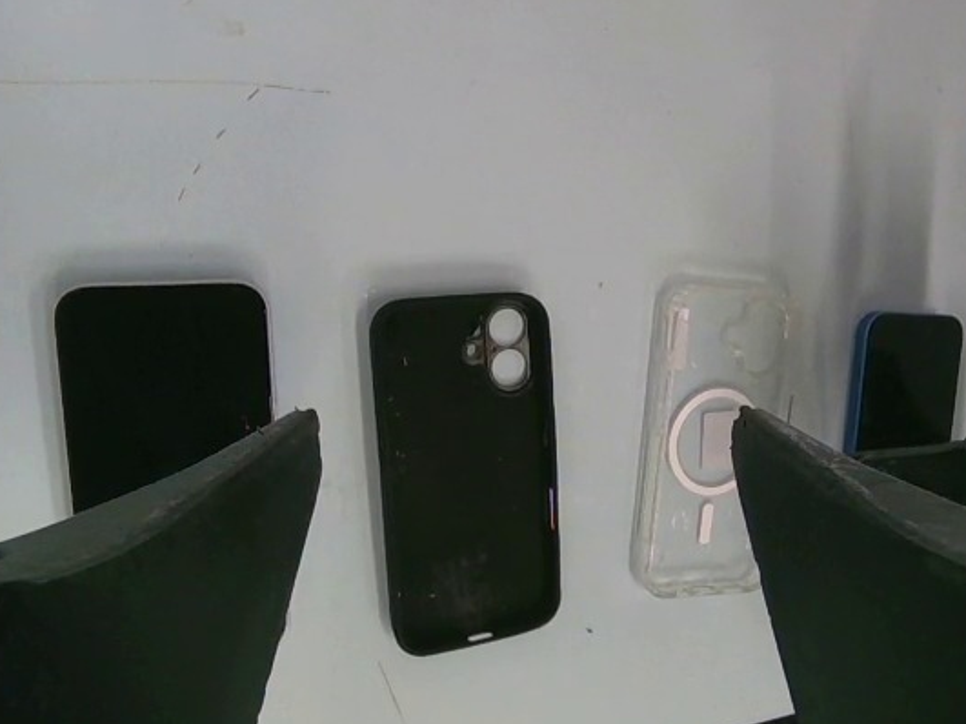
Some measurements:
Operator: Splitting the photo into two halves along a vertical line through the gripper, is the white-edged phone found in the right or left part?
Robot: left
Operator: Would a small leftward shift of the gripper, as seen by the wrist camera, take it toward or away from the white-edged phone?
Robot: toward
